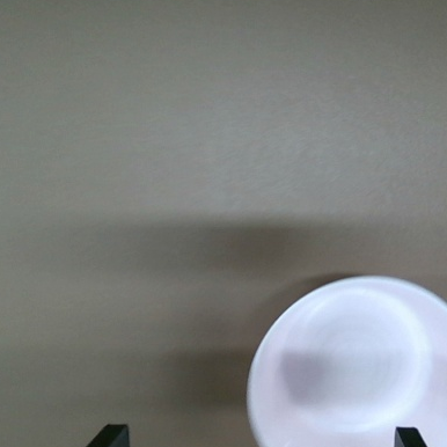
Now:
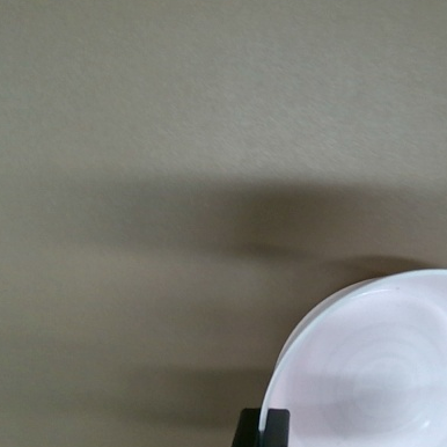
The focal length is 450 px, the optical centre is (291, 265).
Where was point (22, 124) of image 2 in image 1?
[55, 188]
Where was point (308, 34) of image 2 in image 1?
[265, 112]
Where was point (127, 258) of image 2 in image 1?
[140, 284]
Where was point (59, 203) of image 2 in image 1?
[85, 245]
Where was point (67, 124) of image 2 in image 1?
[90, 186]
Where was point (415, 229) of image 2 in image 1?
[353, 246]
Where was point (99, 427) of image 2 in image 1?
[122, 421]
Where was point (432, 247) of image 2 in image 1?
[367, 257]
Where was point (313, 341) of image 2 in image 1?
[286, 334]
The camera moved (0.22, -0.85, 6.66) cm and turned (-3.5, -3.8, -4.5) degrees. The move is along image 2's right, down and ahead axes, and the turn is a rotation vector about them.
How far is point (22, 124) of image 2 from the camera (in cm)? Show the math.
Same point in image 1: (55, 188)
Lens distortion: small
With the camera's turn undone = (55, 188) rotated by (3.5, 3.8, 4.5) degrees = (97, 145)
Shift in x = 97 - 22 = 75 px
Pixels from centre = 97 - 291 = -194 px
Depth = (focal length * move right - pixels from centre * move ahead) / shift = (450 * 0.22 - (-194) * 6.66) / 75 = (99 - (-1292.04)) / 75 = 1391.04 / 75 = 18.5 cm
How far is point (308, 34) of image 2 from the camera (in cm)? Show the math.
Same point in image 1: (265, 112)
Lens distortion: small
With the camera's turn undone = (265, 112) rotated by (3.5, 3.8, 4.5) degrees = (308, 80)
Shift in y = 80 - 34 = 46 px
Pixels from centre = 80 - 265 = -185 px
Depth = (focal length * move down - pixels from centre * move ahead) / shift = (450 * (-0.85) - (-185) * 6.66) / 46 = (-382.5 - (-1232.1)) / 46 = 849.6 / 46 = 18.5 cm
